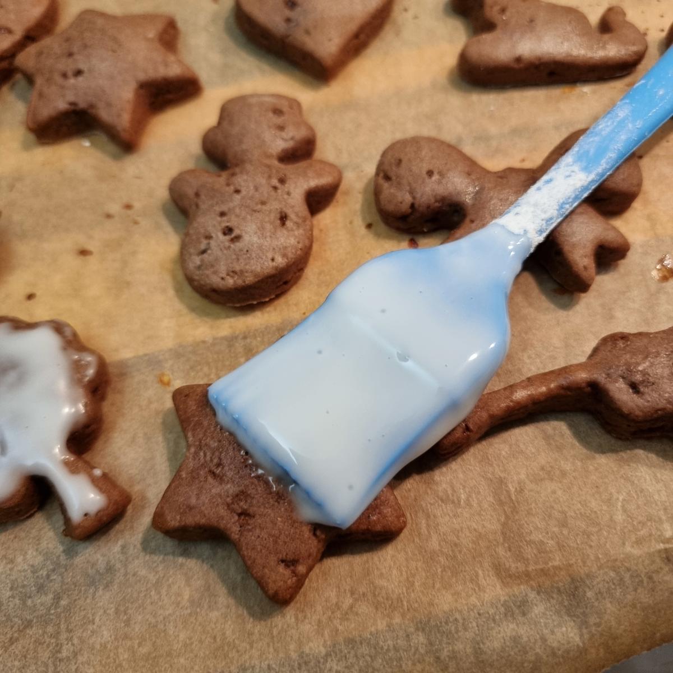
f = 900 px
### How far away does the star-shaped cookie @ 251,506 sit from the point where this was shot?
19 cm

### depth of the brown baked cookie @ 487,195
22 cm

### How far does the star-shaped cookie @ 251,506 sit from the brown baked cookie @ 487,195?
9 cm

